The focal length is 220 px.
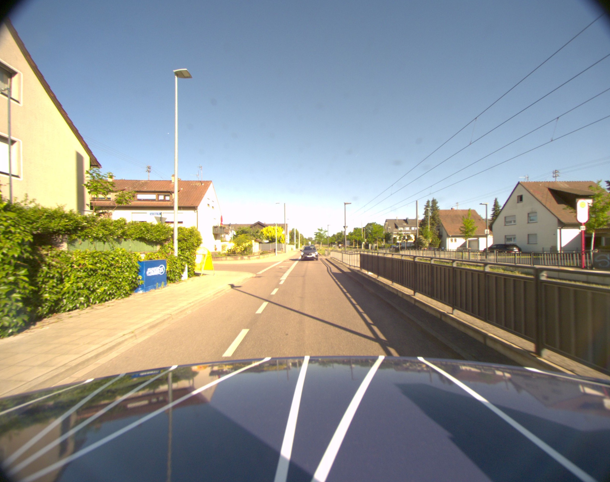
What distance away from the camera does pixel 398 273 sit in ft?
20.3

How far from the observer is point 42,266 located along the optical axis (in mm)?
4454

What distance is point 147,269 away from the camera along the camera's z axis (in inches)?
286

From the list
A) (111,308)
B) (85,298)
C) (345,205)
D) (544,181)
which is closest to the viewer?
(85,298)

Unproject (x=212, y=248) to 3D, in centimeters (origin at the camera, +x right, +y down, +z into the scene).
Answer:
(-1355, 112, 3248)

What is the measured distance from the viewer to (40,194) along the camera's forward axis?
916cm

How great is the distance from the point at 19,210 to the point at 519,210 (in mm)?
42483

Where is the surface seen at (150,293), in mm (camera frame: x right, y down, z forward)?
(-5121, 1751, 7364)

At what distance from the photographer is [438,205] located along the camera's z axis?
46.5 m

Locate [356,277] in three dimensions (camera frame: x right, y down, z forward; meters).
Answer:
(2.30, 1.64, 9.79)

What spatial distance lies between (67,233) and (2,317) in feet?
7.14

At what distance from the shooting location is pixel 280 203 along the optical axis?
36.4 metres

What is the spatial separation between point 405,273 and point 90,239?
26.6 ft

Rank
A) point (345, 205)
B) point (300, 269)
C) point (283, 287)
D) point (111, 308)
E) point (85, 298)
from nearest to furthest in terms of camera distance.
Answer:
point (85, 298) → point (111, 308) → point (283, 287) → point (300, 269) → point (345, 205)

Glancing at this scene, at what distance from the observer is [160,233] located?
7.99 m

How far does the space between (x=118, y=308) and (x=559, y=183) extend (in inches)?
1788

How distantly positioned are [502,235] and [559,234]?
714cm

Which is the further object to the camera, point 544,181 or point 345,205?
point 544,181

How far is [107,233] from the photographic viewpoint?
19.8 ft

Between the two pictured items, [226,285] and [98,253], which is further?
[226,285]

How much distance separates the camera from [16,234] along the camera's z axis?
152 inches

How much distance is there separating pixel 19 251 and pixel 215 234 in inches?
1242

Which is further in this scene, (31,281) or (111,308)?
(111,308)
